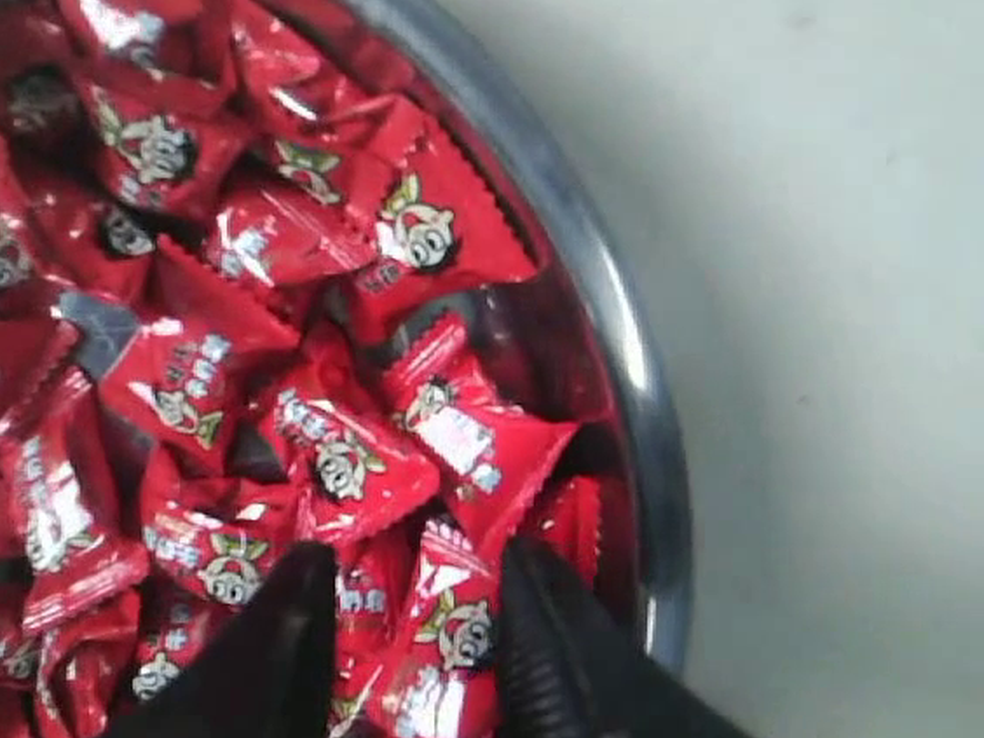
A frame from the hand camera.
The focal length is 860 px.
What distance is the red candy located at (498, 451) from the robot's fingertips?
Approx. 0.036 metres

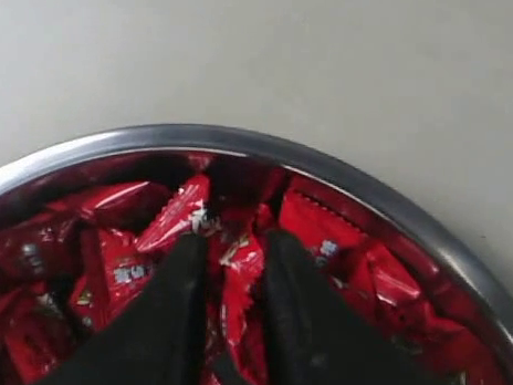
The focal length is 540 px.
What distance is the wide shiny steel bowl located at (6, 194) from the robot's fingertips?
Approx. 0.089 metres

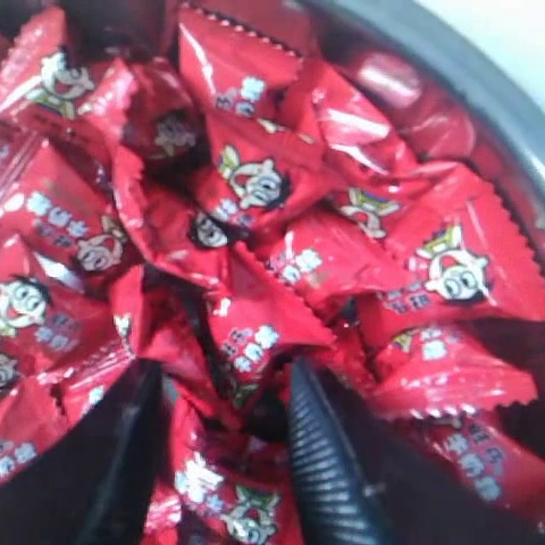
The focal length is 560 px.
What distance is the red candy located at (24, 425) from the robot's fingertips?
Approx. 0.058 metres

